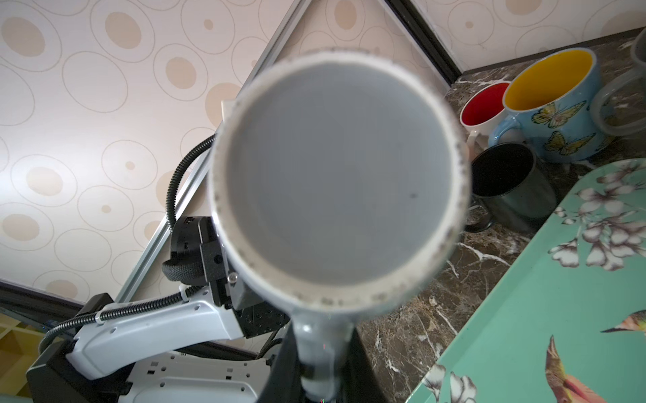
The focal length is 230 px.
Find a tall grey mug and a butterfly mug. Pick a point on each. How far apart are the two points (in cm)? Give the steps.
Tall grey mug: at (530, 203), depth ≈ 27.9 cm
Butterfly mug: at (570, 135), depth ≈ 28.0 cm
Gap across the image ≈ 9.4 cm
Depth gap = 28.0 − 27.9 = 0.1 cm
Straight-line distance = √(gap across the image² + depth gap²) = √(9.4² + 0.1²) = 9.4 cm
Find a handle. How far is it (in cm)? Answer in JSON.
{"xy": [510, 123], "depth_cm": 30.3}
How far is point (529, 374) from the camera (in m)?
0.249
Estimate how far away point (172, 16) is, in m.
0.454
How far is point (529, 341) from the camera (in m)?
0.261
